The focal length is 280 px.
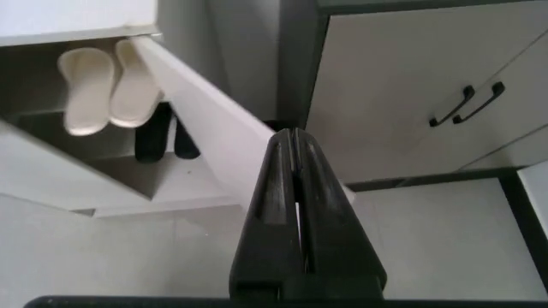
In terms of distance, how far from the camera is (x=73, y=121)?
484mm

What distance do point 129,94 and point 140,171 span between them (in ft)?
1.657

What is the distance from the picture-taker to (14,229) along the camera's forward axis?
1057 millimetres

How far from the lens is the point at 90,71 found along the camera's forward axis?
1.674ft

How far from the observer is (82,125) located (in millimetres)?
484

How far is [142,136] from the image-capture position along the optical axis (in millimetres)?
728

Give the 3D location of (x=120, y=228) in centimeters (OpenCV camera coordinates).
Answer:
(-56.7, 28.3, 105.1)

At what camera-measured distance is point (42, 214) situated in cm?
104.9

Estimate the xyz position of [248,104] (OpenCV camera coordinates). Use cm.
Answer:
(-8.2, -18.0, 103.6)

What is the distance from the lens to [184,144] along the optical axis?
0.714m

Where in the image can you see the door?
(213, 121)

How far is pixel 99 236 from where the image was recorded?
104.6 cm
